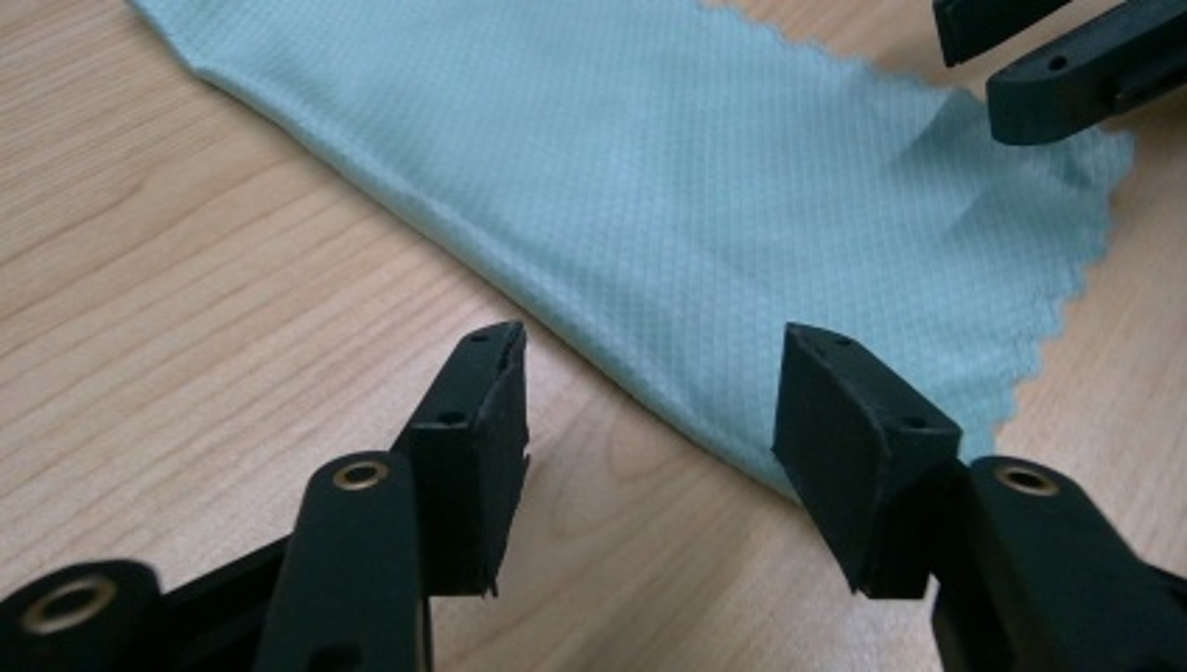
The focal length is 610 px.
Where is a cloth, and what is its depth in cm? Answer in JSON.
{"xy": [698, 186], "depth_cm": 15.1}
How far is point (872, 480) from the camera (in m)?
0.070
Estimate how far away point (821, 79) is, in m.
0.172
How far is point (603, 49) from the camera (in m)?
0.177
